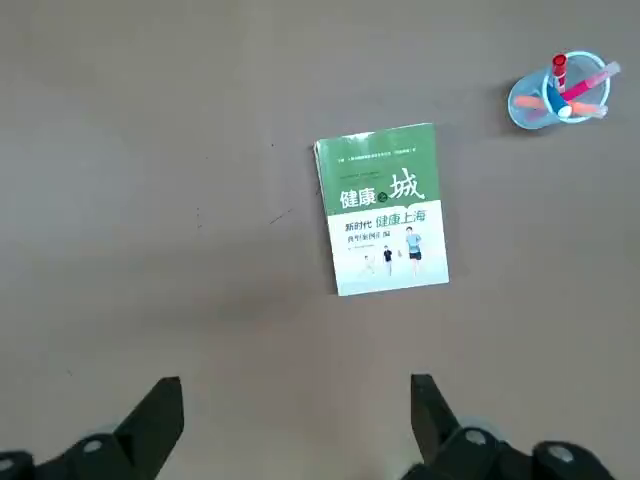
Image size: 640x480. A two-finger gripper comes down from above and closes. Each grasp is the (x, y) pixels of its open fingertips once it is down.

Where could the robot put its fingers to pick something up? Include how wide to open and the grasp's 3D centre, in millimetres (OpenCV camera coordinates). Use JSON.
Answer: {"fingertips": [[551, 59], [558, 126]], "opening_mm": 89, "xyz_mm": [317, -202, 521]}

